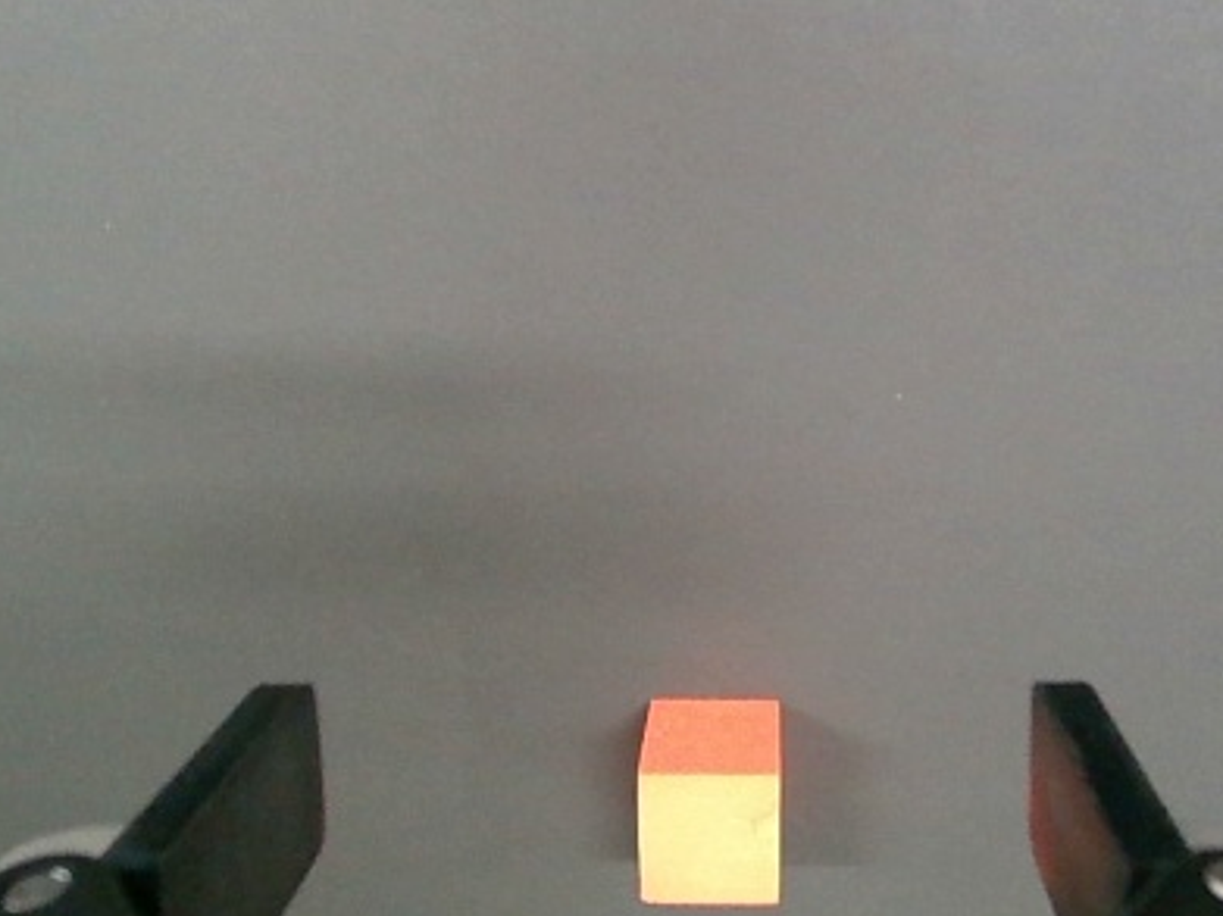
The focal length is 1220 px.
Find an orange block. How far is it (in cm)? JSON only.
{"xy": [711, 770], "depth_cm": 50.5}
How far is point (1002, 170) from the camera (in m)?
0.506
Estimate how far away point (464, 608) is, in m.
0.552
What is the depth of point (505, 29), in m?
0.501
